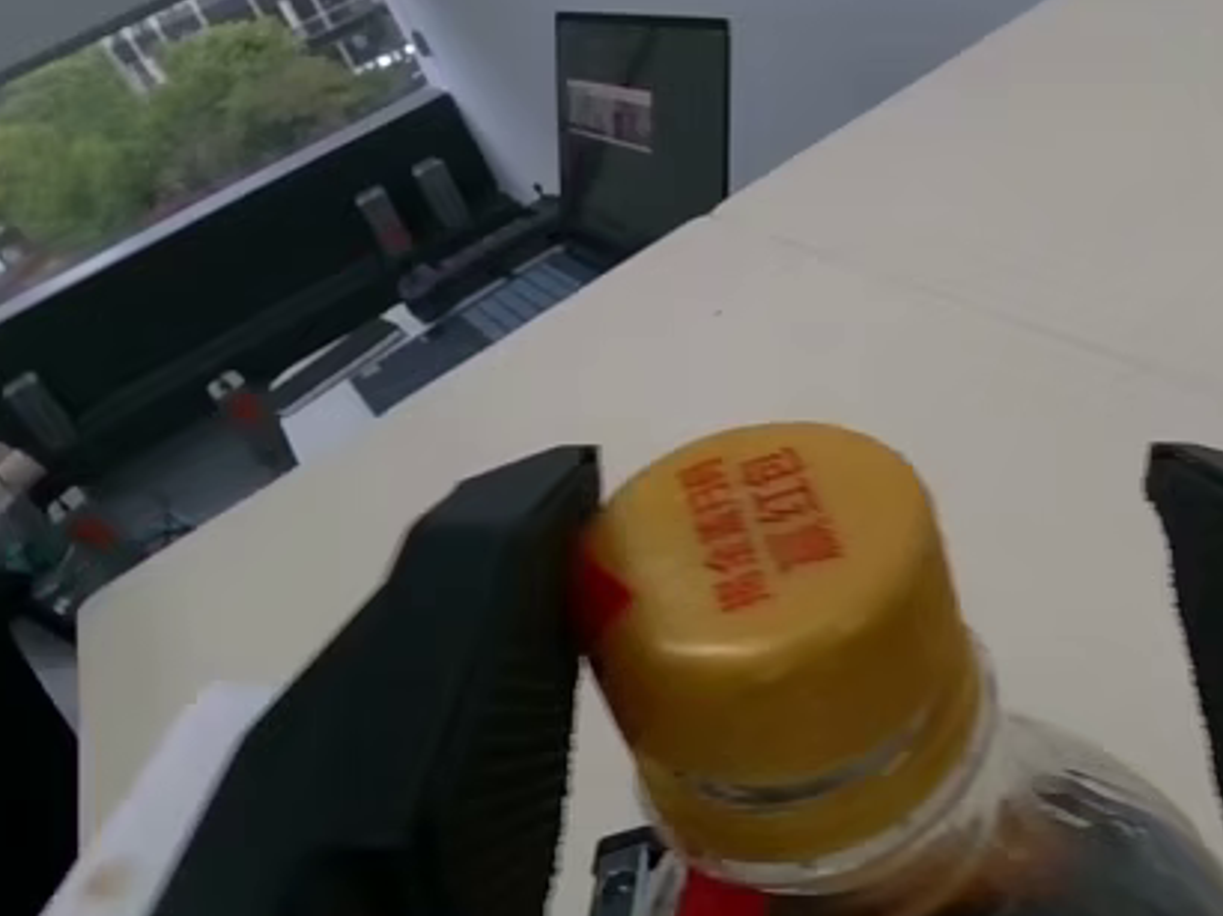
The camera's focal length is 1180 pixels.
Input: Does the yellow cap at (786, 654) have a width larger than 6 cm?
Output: no
